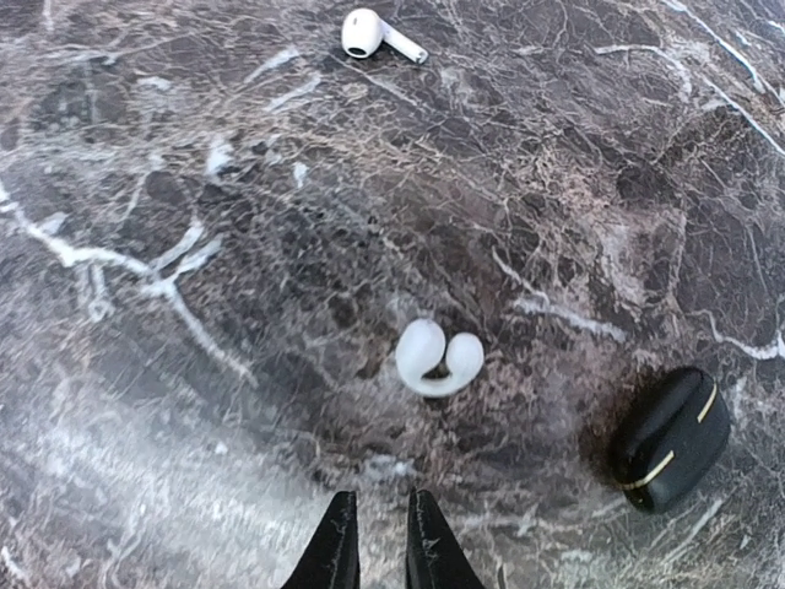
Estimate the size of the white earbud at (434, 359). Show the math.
True span ~ 2.7 cm
Edge pixels: (396, 347), (476, 374)
Span in the image = sqrt((476 - 396)**2 + (374 - 347)**2) = 84 px
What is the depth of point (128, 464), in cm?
12.6
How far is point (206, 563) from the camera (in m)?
0.125
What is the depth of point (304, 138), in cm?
13.5
